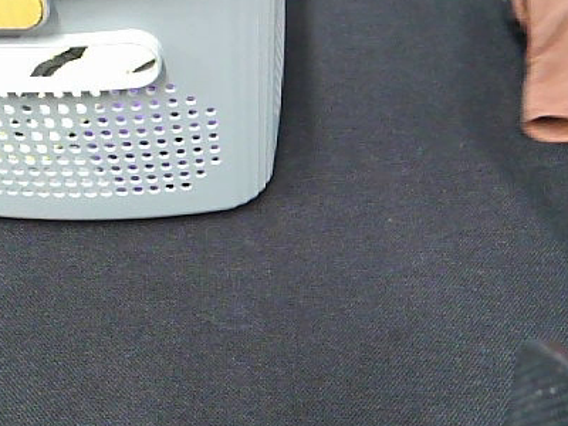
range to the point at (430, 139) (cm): 49.1
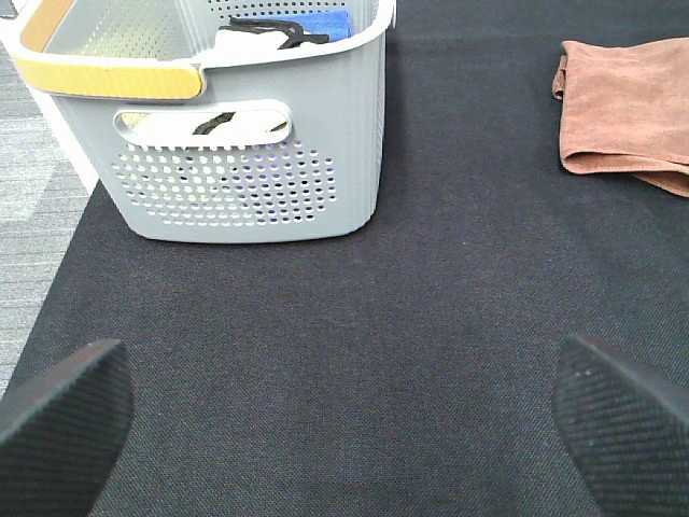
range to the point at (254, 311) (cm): 40.7
